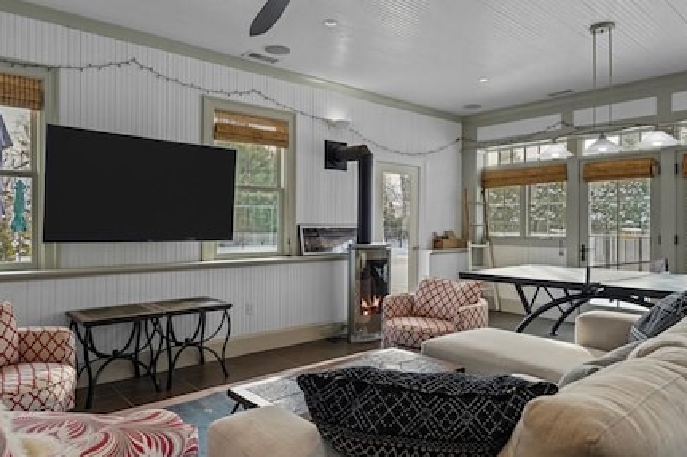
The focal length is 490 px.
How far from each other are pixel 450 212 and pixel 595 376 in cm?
576

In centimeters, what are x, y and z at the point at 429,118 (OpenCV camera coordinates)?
(116, -147, 639)

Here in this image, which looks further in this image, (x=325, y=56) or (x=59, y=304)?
(x=325, y=56)

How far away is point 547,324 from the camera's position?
5.60 meters

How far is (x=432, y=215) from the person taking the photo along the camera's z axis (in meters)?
6.43

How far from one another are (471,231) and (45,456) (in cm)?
597

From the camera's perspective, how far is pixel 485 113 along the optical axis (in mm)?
6532

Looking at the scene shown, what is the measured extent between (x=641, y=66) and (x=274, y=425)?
16.1ft

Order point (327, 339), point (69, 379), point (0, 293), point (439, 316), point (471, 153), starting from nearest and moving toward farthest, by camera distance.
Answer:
point (69, 379) → point (0, 293) → point (439, 316) → point (327, 339) → point (471, 153)

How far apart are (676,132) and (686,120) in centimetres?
17

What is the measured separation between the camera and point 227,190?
4307 mm

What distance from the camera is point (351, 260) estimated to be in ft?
16.5

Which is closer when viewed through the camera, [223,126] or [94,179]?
[94,179]

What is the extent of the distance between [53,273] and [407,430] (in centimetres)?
332

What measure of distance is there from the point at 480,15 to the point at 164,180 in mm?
2743

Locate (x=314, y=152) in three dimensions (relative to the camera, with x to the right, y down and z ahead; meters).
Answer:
(-0.29, -0.82, 5.14)

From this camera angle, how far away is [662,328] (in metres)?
2.07

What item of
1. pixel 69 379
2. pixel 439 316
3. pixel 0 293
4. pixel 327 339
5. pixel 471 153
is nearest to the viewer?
pixel 69 379

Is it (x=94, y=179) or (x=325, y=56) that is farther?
(x=325, y=56)

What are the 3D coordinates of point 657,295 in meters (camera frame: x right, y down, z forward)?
(2.05, 0.43, 3.09)

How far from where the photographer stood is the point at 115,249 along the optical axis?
3.94 m

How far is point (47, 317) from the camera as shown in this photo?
11.7ft

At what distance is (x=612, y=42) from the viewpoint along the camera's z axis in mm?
3922
